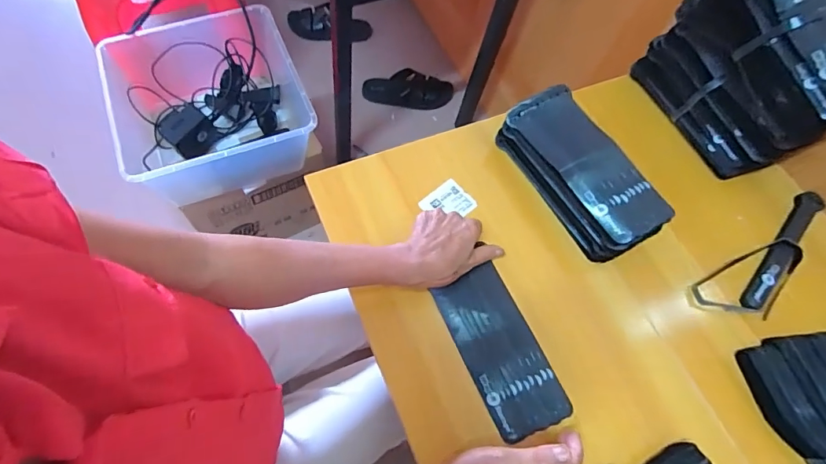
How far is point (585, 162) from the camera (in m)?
0.489
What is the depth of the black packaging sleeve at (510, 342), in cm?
46.8
